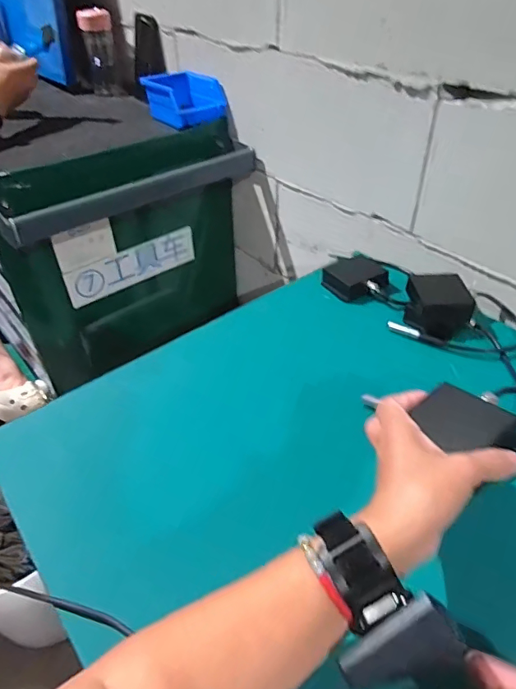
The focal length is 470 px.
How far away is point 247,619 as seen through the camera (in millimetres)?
281

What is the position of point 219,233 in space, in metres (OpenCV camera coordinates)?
(-0.099, -0.286, 1.227)

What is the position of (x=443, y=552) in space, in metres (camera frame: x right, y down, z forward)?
(0.178, 0.200, 0.456)

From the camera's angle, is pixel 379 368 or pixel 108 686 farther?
pixel 379 368

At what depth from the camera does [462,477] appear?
307mm

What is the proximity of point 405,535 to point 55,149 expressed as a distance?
0.791 metres

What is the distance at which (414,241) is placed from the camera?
27.32 inches

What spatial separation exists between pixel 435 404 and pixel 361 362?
19.9cm

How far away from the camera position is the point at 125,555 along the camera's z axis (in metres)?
0.470

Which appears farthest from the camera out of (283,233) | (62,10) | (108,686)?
(62,10)

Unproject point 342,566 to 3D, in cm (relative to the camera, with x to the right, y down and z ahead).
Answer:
(5.1, 13.4, 28.6)

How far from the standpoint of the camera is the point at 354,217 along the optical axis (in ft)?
2.547

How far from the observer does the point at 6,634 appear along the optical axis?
41.44 inches

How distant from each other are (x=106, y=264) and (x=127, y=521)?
534mm

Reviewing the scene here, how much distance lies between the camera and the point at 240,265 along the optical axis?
3.661ft

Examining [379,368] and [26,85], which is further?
[26,85]

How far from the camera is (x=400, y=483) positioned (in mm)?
314

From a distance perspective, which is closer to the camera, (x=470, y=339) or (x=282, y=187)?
(x=470, y=339)

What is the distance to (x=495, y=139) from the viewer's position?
55.0cm

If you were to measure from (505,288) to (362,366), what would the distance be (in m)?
0.225

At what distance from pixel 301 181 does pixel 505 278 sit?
15.11 inches

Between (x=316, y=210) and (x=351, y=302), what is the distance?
252 mm

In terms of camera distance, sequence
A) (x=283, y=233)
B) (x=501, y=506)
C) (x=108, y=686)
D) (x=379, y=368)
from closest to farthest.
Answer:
(x=108, y=686), (x=501, y=506), (x=379, y=368), (x=283, y=233)
